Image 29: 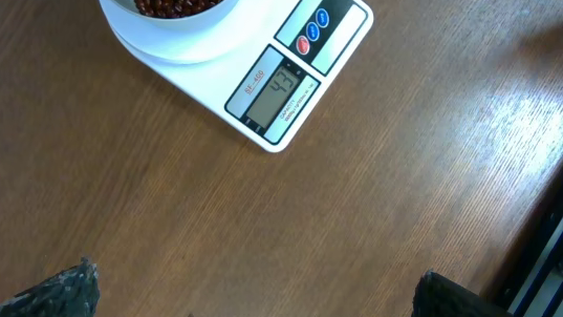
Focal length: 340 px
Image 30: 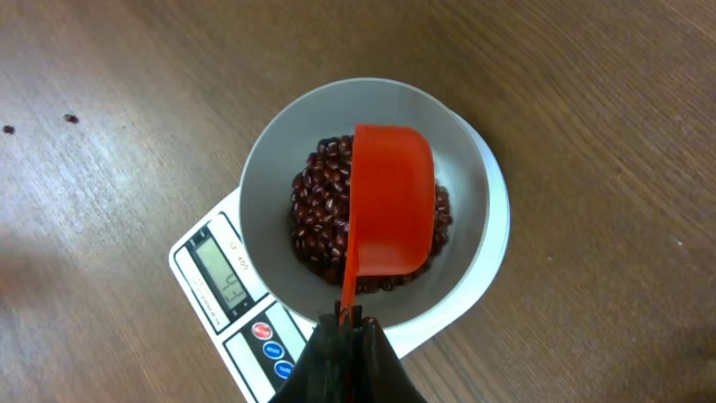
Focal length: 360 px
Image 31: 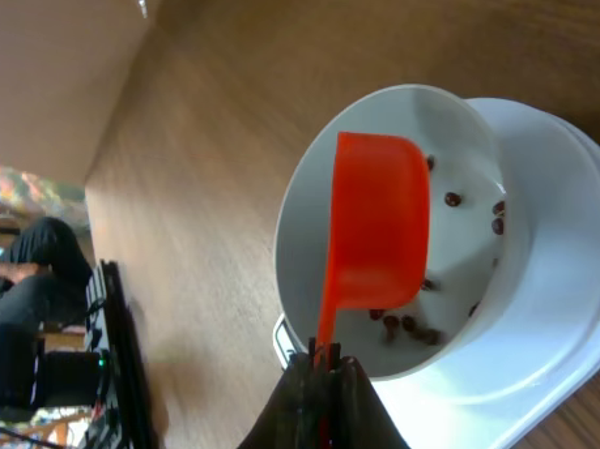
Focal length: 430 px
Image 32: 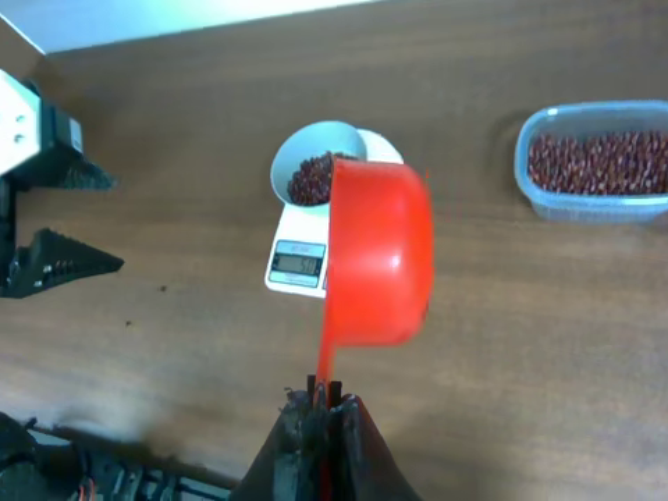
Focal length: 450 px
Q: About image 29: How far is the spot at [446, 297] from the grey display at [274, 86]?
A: 232 mm.
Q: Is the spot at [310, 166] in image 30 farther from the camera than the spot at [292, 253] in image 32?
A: No.
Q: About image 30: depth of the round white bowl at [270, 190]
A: 198 mm.
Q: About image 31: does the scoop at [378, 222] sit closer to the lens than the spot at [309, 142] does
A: Yes.
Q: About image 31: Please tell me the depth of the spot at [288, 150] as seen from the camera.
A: 382 mm.
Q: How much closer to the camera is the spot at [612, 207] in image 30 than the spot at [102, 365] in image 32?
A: 383 mm.
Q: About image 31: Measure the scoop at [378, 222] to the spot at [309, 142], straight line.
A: 265 mm.
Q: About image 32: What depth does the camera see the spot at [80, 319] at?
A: 658 mm.
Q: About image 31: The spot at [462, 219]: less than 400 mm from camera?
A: Yes.
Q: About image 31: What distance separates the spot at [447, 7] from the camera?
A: 278 mm.
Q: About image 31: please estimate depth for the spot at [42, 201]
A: 2694 mm.
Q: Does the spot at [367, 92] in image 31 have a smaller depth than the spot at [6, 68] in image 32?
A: Yes.
